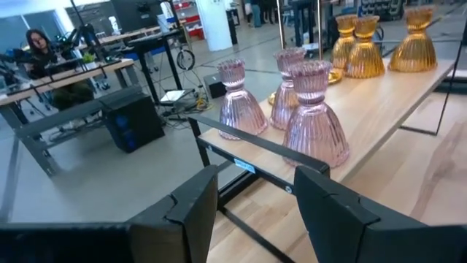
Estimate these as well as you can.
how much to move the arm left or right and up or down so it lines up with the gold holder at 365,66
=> right 205 mm; up 28 mm
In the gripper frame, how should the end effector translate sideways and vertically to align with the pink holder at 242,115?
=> left 2 mm; down 26 mm
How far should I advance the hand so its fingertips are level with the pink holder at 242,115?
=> around 195 mm
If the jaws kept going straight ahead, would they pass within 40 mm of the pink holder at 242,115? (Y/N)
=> Y
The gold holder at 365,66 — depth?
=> around 390 mm
